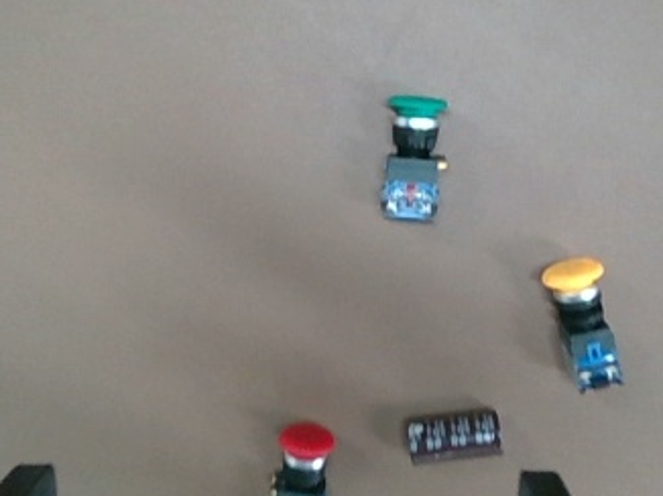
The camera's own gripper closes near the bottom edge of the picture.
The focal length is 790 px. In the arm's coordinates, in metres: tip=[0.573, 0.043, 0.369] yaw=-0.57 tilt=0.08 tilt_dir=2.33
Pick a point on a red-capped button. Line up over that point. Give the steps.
Red-capped button: pixel (304, 440)
Spot straight below the gripper: (368, 239)
Error right in the picture: about -0.044 m
Error up in the picture: about -0.134 m
Picture right, in the arm's axes = (cos(yaw), sin(yaw)) = (cos(-0.57), sin(-0.57)) = (0.842, -0.540)
Picture up, in the arm's axes = (-sin(yaw), cos(yaw)) = (0.540, 0.842)
Move = error right * picture right + error up * picture up = -0.044 * (0.842, -0.540) + (-0.134) * (0.540, 0.842) = (-0.109, -0.089) m
New position = tip + move = (0.573, 0.043) + (-0.109, -0.089) = (0.464, -0.046) m
Distance to move = sqrt((-0.109)^2 + (-0.089)^2) = 0.141 m
Lined up to begin with (within 0.02 m)? 0.141 >= 0.02, so no
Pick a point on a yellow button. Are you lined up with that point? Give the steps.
Yellow button: pixel (574, 273)
Spot straight below the gripper: (368, 239)
Error right in the picture: about 0.130 m
Error up in the picture: about -0.017 m
Picture right, in the arm's axes = (cos(yaw), sin(yaw)) = (cos(-0.57), sin(-0.57)) = (0.842, -0.540)
Picture up, in the arm's axes = (-sin(yaw), cos(yaw)) = (0.540, 0.842)
Move = error right * picture right + error up * picture up = 0.130 * (0.842, -0.540) + (-0.017) * (0.540, 0.842) = (0.100, -0.085) m
New position = tip + move = (0.573, 0.043) + (0.100, -0.085) = (0.673, -0.042) m
Distance to move = sqrt(0.100^2 + (-0.085)^2) = 0.131 m
Lined up (within 0.02 m)? 0.131 >= 0.02, so no
